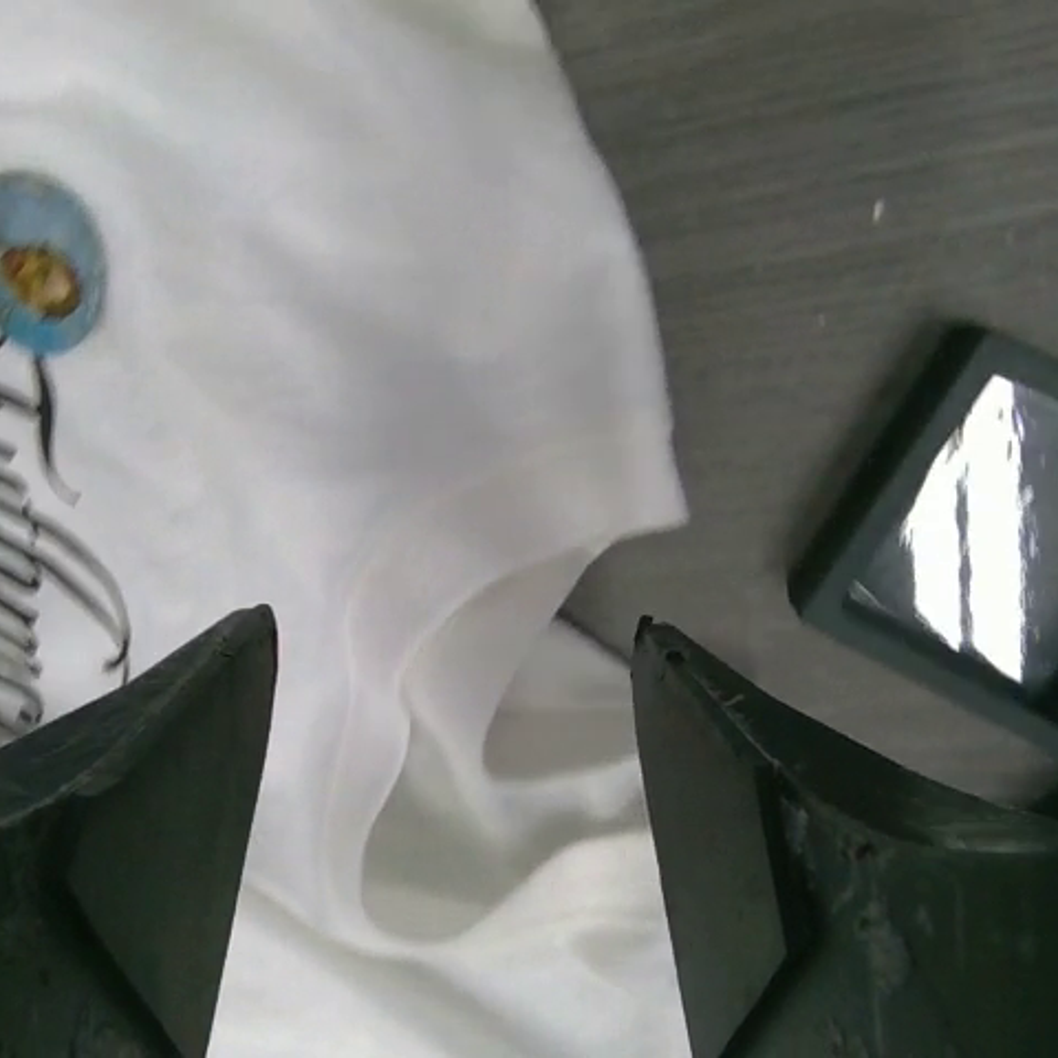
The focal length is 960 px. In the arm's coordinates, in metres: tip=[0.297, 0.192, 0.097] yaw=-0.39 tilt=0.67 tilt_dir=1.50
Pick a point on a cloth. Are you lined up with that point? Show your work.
Cloth: at (95, 314)
Spot straight below the gripper: (541, 515)
Error right in the picture ≈ -0.114 m
Error up in the picture ≈ 0.047 m
Picture right, in the arm's axes = (cos(yaw), sin(yaw)) = (cos(-0.39), sin(-0.39)) = (0.925, -0.380)
Picture up, in the arm's axes = (-sin(yaw), cos(yaw)) = (0.380, 0.925)
Move = error right × picture right + error up × picture up = -0.114 × (0.925, -0.380) + 0.047 × (0.380, 0.925) = (-0.088, 0.087) m
Target = tip + move = (0.297, 0.192) + (-0.088, 0.087) = (0.209, 0.279) m
Distance to move = √((-0.088)² + 0.087²) = 0.124 m
Lined up (within 0.02 m)? 0.124 ≥ 0.02, so no
